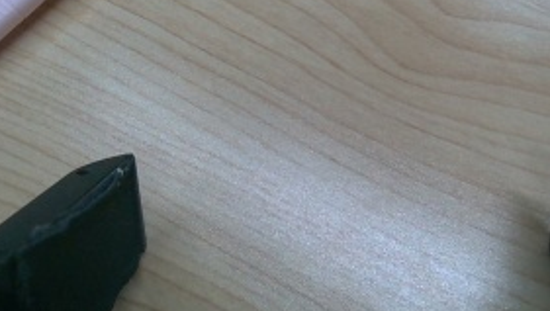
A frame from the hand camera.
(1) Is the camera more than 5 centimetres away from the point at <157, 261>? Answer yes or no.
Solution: yes
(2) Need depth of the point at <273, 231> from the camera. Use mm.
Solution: Roughly 100 millimetres from the viewpoint.
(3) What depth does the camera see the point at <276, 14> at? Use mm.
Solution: Roughly 129 millimetres.
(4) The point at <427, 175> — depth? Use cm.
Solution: That's 10.3 centimetres.
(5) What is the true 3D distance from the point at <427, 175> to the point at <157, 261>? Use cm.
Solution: About 6.7 centimetres.
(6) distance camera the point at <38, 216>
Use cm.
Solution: Roughly 6.5 centimetres.
